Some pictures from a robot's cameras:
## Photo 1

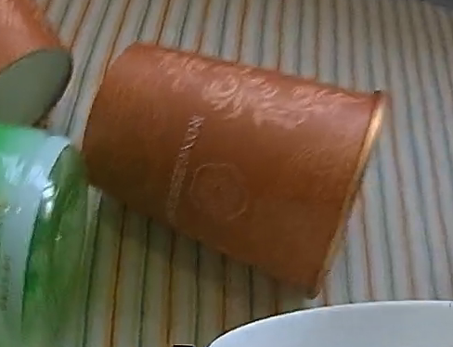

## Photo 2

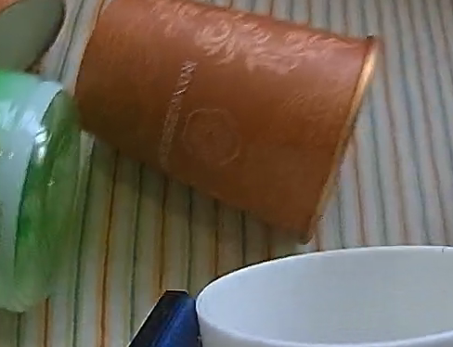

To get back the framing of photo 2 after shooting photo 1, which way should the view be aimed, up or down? down
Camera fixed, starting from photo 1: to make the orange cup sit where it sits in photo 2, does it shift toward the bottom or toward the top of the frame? toward the top
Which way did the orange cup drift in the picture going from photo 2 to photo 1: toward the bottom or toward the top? toward the bottom
